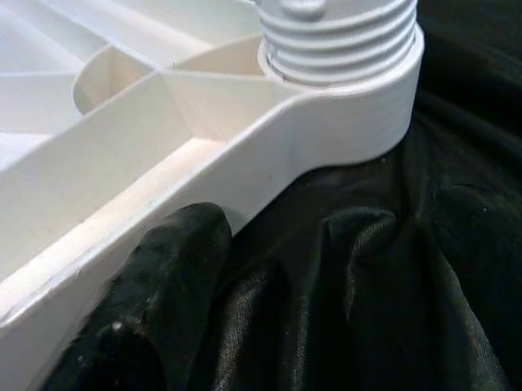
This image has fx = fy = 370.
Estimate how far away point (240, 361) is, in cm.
9.2
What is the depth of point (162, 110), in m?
0.147
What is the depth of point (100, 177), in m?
0.140
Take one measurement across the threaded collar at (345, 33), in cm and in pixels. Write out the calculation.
Physical size ≈ 4.4 cm
Opposite edges: (265, 52), (415, 18)
Apparent size = √((415 - 265)² + (52 - 18)²) = 154 px
